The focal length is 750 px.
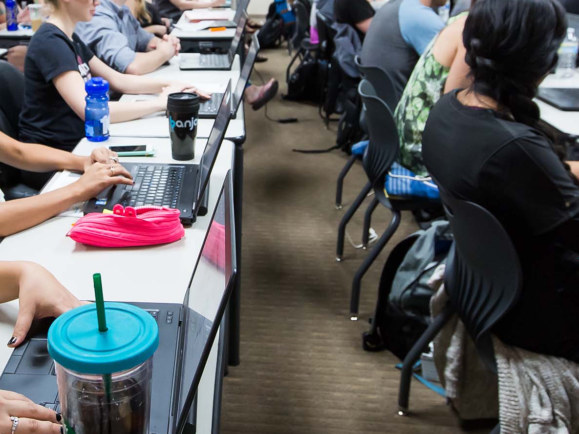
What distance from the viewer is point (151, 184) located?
5.91 feet

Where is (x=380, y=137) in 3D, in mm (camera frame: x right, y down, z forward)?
(306, -276, 2719)

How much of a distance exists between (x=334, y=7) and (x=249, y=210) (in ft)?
5.87

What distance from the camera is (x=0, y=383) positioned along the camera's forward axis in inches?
38.6

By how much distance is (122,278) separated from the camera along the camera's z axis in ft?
4.42

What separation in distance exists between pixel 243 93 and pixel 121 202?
0.98 meters

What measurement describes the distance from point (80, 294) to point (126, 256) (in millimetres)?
192

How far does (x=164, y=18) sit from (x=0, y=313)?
17.2ft

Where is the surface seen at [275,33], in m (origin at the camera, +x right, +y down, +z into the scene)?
(-0.17, -1.97, 8.24)

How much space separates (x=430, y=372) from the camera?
248 centimetres

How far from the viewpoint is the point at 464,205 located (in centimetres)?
167

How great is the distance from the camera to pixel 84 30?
364cm

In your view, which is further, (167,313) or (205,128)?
(205,128)

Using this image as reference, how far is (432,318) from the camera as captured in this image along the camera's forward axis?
2.19 m

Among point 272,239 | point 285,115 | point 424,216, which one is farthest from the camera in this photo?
point 285,115

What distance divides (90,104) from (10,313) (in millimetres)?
1214

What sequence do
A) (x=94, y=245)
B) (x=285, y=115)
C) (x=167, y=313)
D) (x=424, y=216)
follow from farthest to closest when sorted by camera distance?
(x=285, y=115) → (x=424, y=216) → (x=94, y=245) → (x=167, y=313)

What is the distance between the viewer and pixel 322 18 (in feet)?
18.3

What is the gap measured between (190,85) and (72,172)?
94 cm

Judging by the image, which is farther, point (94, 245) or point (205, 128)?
point (205, 128)

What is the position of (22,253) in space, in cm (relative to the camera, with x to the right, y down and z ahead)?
(-54, 7, 147)

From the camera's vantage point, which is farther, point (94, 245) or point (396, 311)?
point (396, 311)

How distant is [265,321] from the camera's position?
9.26 ft
